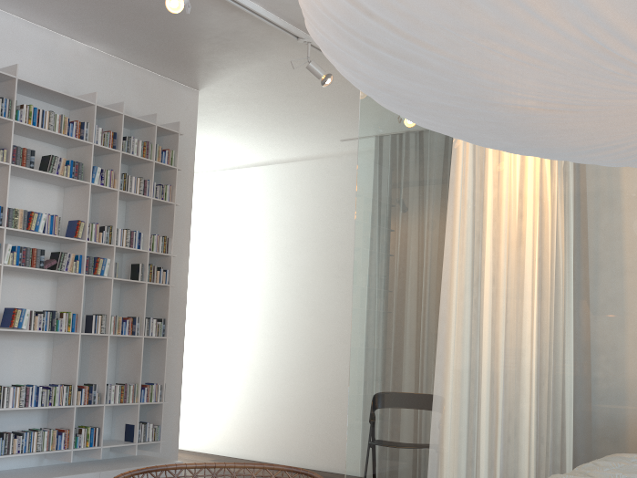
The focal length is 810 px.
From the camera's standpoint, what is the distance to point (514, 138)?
1.51 meters

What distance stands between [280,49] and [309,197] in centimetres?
265

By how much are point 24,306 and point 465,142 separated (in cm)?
272

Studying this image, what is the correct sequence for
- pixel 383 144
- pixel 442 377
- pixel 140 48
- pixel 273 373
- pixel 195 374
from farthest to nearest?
pixel 195 374, pixel 273 373, pixel 140 48, pixel 383 144, pixel 442 377

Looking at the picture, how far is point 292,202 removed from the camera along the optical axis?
744 centimetres

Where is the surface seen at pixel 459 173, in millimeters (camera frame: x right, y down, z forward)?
(494, -227, 2846)

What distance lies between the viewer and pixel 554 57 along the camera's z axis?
1108mm

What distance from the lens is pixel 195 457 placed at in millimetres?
7317

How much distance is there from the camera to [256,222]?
25.1 feet

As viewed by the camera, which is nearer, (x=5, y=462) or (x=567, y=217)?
(x=567, y=217)

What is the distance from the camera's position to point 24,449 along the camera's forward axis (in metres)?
4.11

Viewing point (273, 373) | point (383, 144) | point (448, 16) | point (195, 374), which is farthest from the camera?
point (195, 374)

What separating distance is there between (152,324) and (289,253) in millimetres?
2630

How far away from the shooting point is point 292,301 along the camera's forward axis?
7290mm

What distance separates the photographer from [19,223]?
416 cm

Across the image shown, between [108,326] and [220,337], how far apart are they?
3.17 m

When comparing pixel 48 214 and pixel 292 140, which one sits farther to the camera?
pixel 292 140

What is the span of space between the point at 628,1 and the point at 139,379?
13.8 feet

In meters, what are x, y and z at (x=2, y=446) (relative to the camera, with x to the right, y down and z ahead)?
(-1.60, 1.05, 4.00)

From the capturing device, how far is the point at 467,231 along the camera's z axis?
2799 millimetres

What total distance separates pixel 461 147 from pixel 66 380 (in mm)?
2701

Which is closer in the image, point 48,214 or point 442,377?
point 442,377

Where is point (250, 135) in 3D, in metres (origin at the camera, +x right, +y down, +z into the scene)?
(-0.57, -0.86, 6.75)
